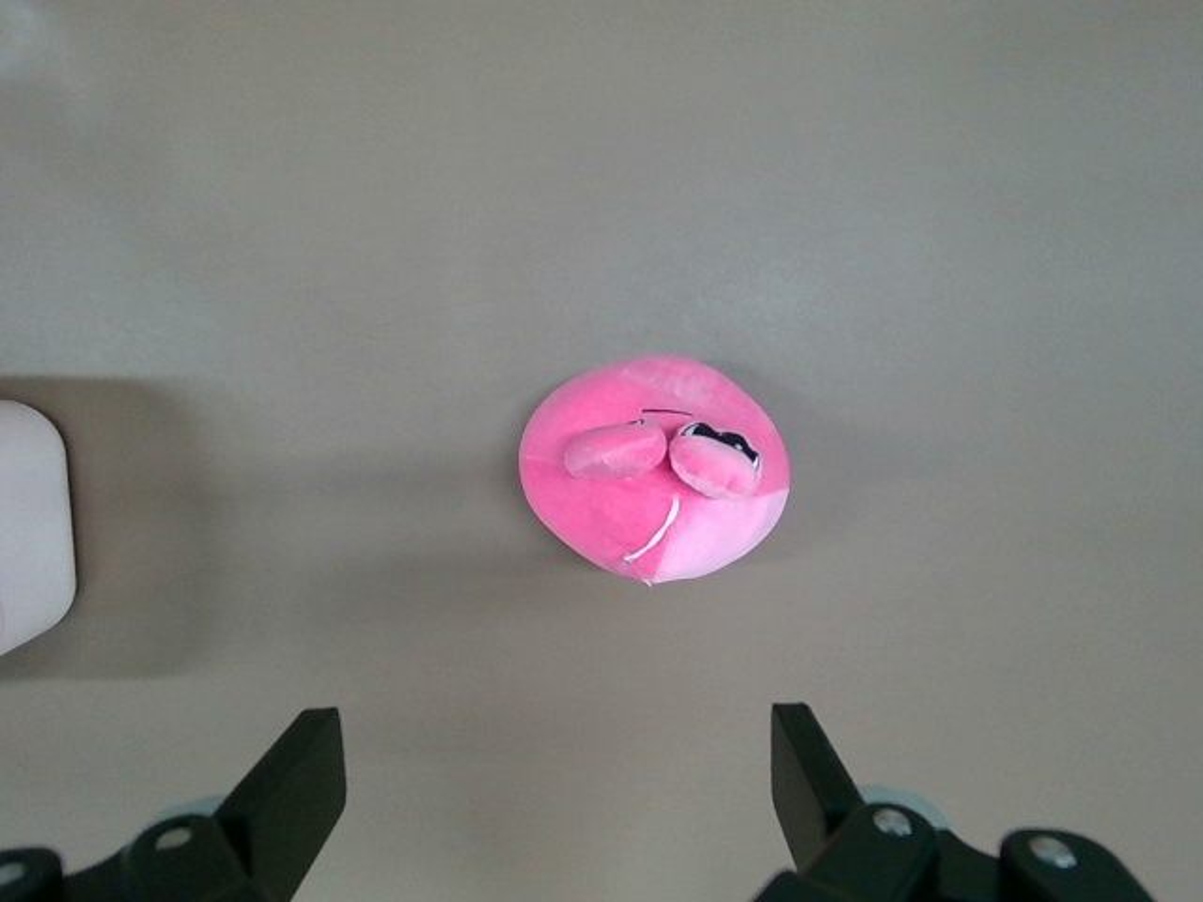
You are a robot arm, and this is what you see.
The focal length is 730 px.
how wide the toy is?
172 mm
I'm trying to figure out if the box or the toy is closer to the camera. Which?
the toy
